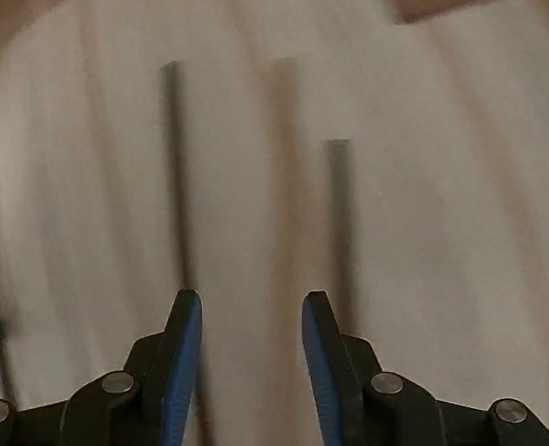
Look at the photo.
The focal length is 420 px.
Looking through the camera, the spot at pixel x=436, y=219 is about 151 mm away.
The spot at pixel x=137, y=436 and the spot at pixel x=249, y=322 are 98 mm apart.
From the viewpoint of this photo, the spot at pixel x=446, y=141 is 152 mm away.
